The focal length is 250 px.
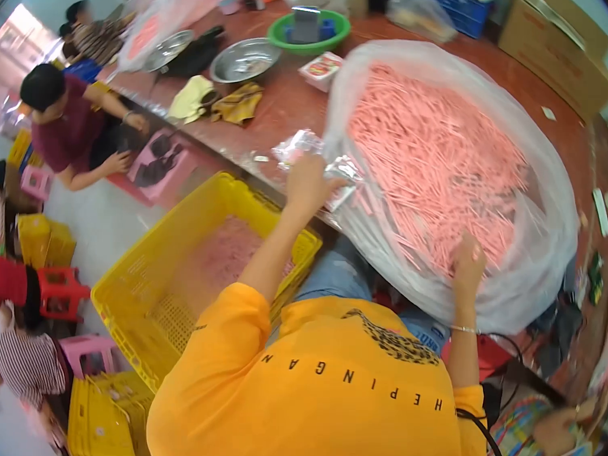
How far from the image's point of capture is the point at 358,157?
49.4 cm

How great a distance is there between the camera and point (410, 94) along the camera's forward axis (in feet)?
1.416

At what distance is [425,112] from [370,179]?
0.642 feet

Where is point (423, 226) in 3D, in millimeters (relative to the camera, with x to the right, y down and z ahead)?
(235, -3, 447)

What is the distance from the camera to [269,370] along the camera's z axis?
8.56 inches

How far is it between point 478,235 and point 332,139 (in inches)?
14.70

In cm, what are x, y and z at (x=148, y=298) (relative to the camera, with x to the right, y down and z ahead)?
(-57.2, 26.4, 75.9)

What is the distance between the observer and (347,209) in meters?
0.483

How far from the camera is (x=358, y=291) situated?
0.586m

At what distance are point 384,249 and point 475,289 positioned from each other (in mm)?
193

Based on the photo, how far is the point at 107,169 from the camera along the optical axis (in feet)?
2.655

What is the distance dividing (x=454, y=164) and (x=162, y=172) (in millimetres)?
982

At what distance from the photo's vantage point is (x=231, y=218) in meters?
0.873

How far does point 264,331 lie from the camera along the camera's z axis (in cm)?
37.2

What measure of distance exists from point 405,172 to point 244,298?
38.8 cm

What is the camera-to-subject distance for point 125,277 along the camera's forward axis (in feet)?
1.907

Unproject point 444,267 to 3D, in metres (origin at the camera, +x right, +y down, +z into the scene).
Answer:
(0.271, 0.077, 0.417)

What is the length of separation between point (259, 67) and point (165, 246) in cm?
64.1
